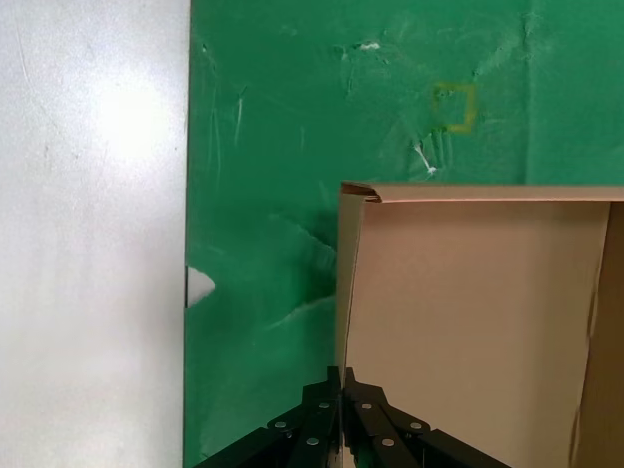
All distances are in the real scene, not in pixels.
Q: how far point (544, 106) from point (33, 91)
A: ~37.8 centimeters
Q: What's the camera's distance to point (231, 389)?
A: ~25.6 centimeters
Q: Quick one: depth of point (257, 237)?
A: ~25.7 centimeters
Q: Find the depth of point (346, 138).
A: ~27.6 centimeters
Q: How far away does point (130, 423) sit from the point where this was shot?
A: ~23.5 centimeters
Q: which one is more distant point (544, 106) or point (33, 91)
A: point (544, 106)
